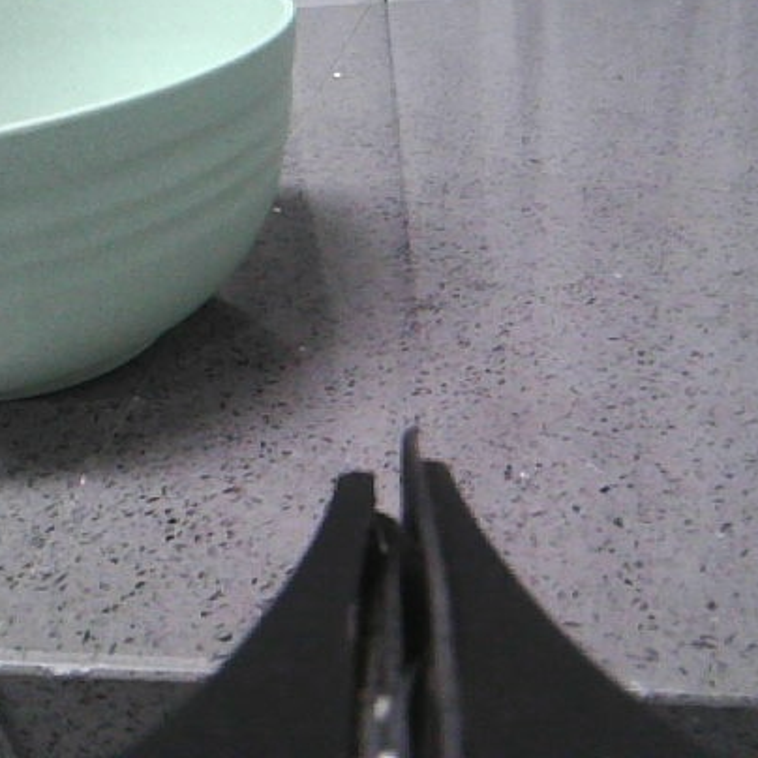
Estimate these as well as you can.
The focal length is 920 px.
Tell me the sideways distance I'd have to cover to line up with the bowl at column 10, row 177.
a: left by 8 centimeters
b: right by 8 centimeters
a
If the end effector travels 20 centimeters straight along where it's pointed, does it stop short of the bowl?
a: No
b: Yes
a
Teleop question: on the wrist feed, do I drive up or down to aim at the bowl?
a: up
b: down
a
